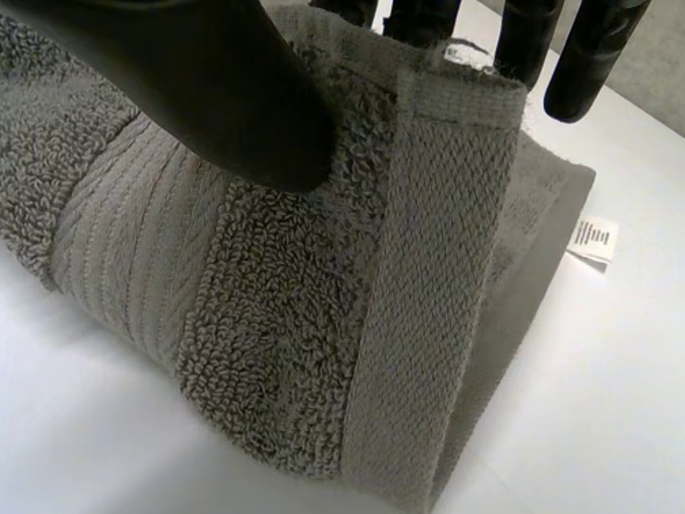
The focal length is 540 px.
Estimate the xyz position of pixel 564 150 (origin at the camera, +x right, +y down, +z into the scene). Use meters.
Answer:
(0.164, -0.079, 0.386)

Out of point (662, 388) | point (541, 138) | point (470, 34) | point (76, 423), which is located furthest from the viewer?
point (470, 34)

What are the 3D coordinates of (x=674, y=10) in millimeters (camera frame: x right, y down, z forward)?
(347, -258, 532)

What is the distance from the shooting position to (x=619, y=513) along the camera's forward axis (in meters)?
0.183

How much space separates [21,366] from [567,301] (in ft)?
0.720

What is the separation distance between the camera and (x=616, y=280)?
0.277 meters

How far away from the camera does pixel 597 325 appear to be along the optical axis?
246 mm

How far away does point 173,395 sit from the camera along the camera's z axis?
0.157m

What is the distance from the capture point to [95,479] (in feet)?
0.454

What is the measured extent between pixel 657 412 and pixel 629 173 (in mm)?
241

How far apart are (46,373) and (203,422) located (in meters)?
0.045

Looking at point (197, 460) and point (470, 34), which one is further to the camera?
point (470, 34)

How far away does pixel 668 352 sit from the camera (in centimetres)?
25.2

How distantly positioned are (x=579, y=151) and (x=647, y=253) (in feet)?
0.378

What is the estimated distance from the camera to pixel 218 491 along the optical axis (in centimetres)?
14.5

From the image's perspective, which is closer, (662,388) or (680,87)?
(662,388)

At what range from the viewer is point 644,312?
268mm

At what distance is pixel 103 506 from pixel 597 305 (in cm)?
22.2

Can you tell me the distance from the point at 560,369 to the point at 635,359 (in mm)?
47

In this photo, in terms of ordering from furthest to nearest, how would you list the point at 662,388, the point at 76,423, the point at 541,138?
the point at 541,138 → the point at 662,388 → the point at 76,423

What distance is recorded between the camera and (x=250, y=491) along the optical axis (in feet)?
0.484

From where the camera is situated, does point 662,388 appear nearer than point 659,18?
Yes

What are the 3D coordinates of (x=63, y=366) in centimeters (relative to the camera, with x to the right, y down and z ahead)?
(-7.9, 3.1, 15.5)
